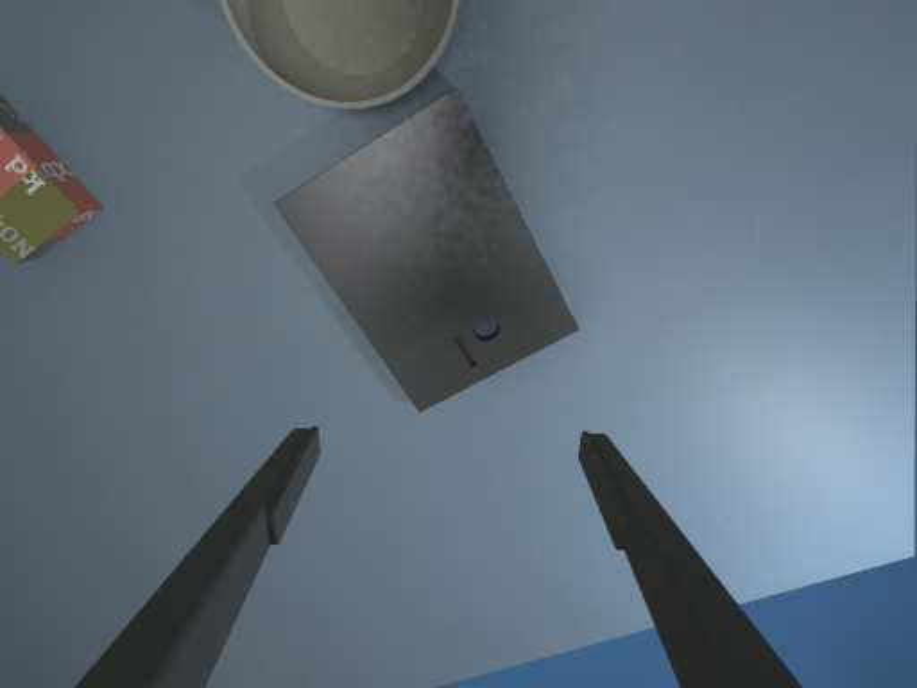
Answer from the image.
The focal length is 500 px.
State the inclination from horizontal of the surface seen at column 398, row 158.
0 deg

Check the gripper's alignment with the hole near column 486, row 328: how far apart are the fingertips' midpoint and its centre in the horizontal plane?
58 millimeters

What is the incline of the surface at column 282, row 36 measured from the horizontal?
53 deg

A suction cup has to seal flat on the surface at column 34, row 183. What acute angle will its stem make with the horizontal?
89 deg

